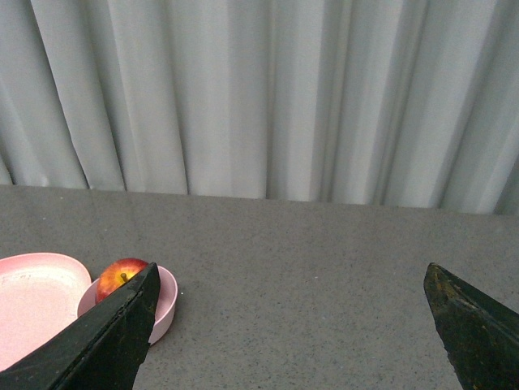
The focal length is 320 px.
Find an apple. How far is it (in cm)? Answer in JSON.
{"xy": [123, 270], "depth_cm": 37.9}
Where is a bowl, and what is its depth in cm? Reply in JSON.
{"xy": [165, 312], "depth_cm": 41.5}
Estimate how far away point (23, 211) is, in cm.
66.3
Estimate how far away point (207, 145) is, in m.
0.663
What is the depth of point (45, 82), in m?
0.608
